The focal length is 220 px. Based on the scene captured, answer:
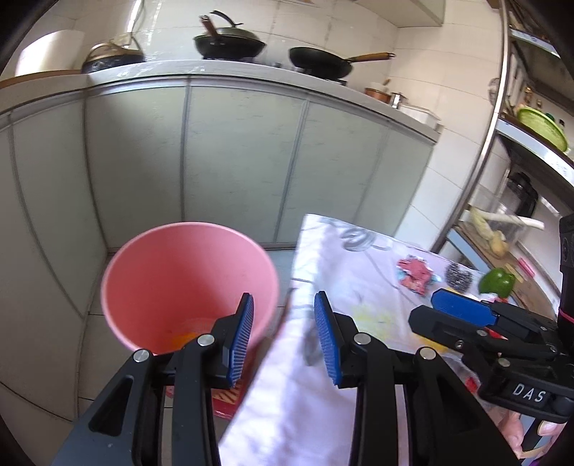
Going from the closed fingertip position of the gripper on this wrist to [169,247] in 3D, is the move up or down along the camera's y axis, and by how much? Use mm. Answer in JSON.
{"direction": "up", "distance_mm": 28}

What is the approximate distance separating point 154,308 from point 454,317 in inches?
15.24

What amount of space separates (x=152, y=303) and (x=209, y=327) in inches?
4.98

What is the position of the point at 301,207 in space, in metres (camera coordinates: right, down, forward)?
(0.067, -0.156, 0.932)

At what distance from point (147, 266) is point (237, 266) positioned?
144mm

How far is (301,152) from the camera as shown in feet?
2.529

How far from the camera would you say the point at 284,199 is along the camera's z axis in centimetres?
88.4

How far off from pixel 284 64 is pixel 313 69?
0.334 meters

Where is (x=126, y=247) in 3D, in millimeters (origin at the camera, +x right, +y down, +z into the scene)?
(-219, 5, 247)

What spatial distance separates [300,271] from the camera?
31.0 cm

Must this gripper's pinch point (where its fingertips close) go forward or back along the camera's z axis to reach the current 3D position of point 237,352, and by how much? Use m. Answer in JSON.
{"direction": "back", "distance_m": 0.051}

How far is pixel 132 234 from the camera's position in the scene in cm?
75.0

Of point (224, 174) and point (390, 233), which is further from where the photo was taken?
point (390, 233)

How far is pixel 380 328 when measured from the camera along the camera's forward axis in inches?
9.97

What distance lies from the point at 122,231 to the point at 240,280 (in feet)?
2.305

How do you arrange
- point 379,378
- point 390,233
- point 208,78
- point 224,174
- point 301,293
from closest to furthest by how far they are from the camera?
point 379,378
point 301,293
point 208,78
point 224,174
point 390,233

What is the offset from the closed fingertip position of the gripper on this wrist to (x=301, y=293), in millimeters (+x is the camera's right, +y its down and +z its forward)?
(21, 27, 139)

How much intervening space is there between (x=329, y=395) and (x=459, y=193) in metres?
1.116

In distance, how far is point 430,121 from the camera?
2.602ft

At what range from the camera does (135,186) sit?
2.101 feet

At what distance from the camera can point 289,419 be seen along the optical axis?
0.470ft

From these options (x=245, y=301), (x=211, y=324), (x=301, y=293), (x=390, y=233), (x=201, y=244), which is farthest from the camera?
(x=390, y=233)

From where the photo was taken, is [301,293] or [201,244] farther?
[201,244]

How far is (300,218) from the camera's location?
97.3 cm

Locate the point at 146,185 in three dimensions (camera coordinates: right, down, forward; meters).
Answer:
(-0.494, -0.208, 0.655)

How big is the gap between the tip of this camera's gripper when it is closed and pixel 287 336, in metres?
0.108
